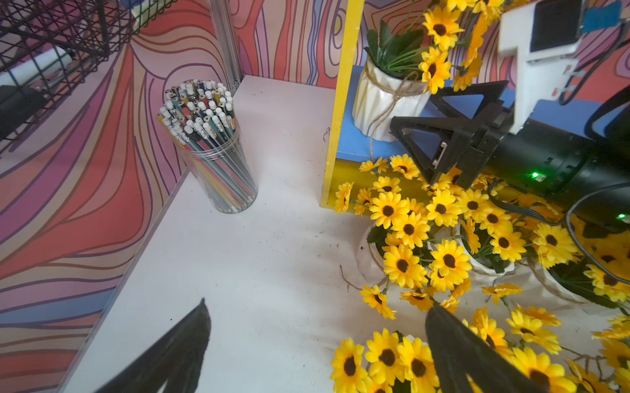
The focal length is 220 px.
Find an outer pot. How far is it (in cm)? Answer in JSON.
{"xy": [372, 100], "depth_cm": 26.1}
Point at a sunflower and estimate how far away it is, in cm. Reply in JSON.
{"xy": [388, 208], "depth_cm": 22.8}
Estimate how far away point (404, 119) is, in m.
0.249
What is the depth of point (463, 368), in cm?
7.3
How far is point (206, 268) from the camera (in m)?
0.340
